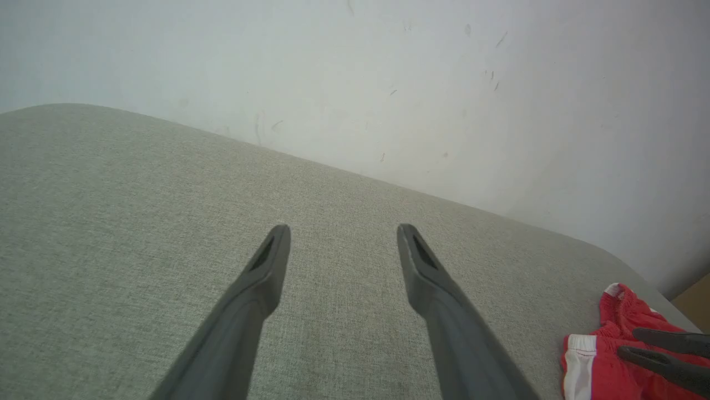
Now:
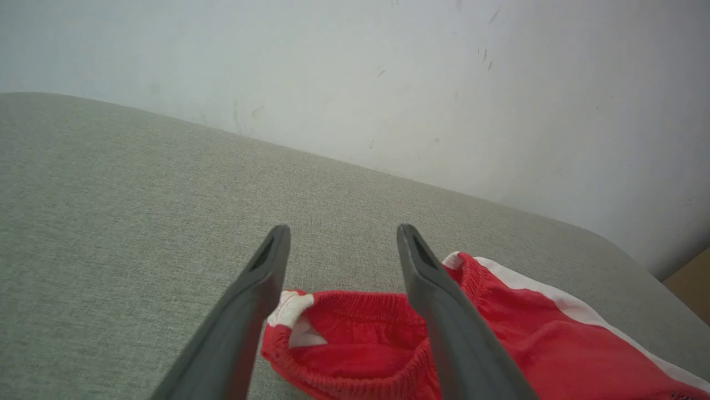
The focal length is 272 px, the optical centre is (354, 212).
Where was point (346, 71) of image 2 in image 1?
[361, 90]
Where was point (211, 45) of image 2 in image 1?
[238, 65]
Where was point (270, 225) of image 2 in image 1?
[293, 229]
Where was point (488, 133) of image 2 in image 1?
[495, 149]
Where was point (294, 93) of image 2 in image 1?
[312, 108]
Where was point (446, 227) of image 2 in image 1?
[452, 236]
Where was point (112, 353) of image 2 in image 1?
[164, 330]
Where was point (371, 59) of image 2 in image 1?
[385, 79]
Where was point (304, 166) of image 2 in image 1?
[321, 177]
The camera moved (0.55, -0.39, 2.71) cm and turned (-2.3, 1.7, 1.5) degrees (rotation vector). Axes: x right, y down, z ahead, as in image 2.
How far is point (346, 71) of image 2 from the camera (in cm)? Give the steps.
Match in image 1: (361, 90)
Lens distortion: small
Corrected for the turn = (361, 90) rotated by (2.3, -1.7, -1.5) degrees = (350, 77)
Shift in y = 77 - 71 = 6 px, too small to triangulate
Depth: about 47.0 cm
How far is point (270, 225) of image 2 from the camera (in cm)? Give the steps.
Match in image 1: (293, 229)
Lens distortion: small
Corrected for the turn = (293, 229) rotated by (2.3, -1.7, -1.5) degrees = (285, 220)
Shift in x = 285 - 270 = 15 px
Pixels from centre = 285 - 354 = -69 px
Depth = (focal length * move right - pixels from centre * move ahead) / shift = (272 * 0.55 - (-69) * 2.71) / 15 = (149.6 - (-186.99)) / 15 = 336.59 / 15 = 22.4 cm
